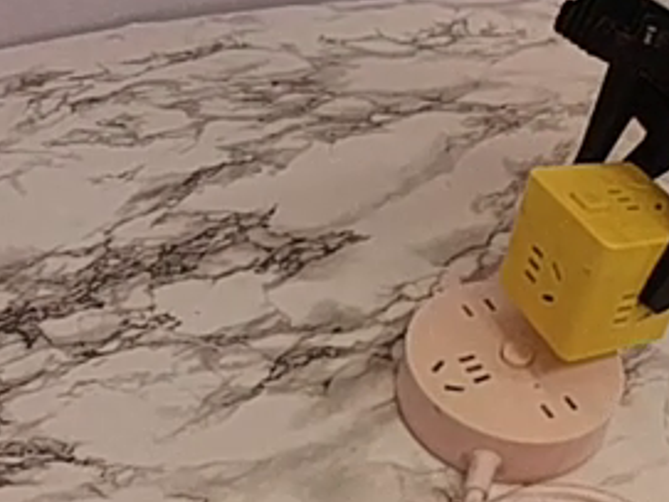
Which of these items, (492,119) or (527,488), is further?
(492,119)

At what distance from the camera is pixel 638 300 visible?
1.057 feet

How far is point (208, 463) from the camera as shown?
0.338 metres

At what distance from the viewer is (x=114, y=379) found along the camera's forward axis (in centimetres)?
37.1

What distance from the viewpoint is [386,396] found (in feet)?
1.229

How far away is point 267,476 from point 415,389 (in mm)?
72

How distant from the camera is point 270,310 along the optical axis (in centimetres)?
41.5

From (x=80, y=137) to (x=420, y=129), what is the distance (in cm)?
22.9

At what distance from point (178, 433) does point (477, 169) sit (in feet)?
0.911

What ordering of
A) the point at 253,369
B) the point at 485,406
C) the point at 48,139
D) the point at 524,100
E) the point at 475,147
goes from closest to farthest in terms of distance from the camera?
the point at 485,406 → the point at 253,369 → the point at 48,139 → the point at 475,147 → the point at 524,100

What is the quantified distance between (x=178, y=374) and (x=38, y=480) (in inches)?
3.29

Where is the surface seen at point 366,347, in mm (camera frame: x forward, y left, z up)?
(399, -15, -46)

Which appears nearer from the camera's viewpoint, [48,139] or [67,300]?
[67,300]

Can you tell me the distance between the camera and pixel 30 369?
0.371 meters

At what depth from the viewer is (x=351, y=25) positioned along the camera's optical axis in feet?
2.281

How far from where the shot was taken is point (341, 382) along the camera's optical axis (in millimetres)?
382

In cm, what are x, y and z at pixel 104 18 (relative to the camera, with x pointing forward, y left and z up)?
(65.9, 19.3, 19.0)

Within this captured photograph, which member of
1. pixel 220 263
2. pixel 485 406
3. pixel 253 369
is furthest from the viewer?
pixel 220 263

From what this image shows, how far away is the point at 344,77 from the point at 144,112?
15.5cm

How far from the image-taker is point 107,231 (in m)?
0.453

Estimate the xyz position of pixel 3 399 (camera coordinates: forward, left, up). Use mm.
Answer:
(355, 151, -65)
